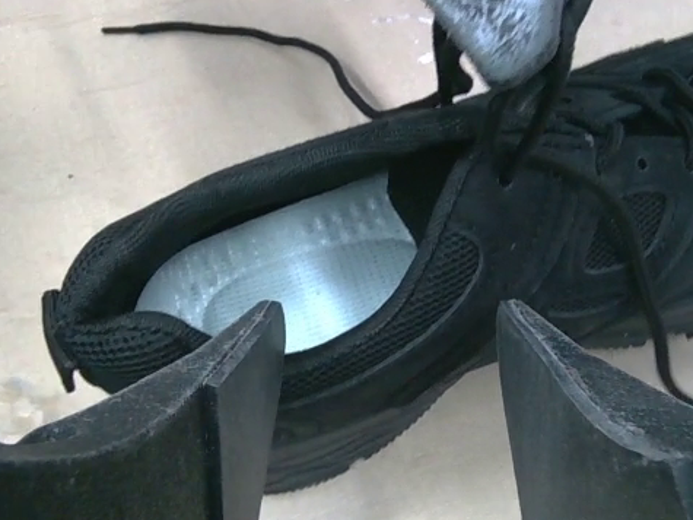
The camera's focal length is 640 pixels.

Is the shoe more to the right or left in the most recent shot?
right
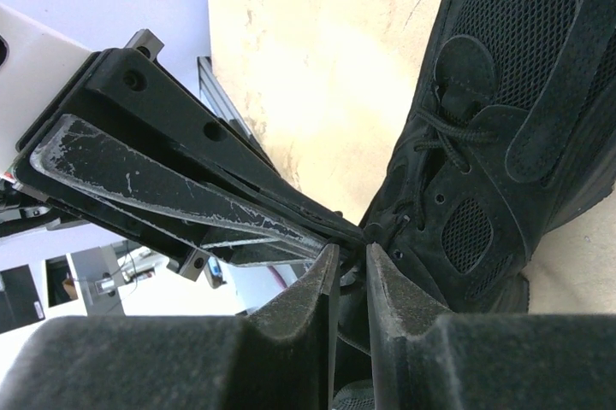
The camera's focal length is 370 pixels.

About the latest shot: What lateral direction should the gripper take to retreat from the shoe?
left
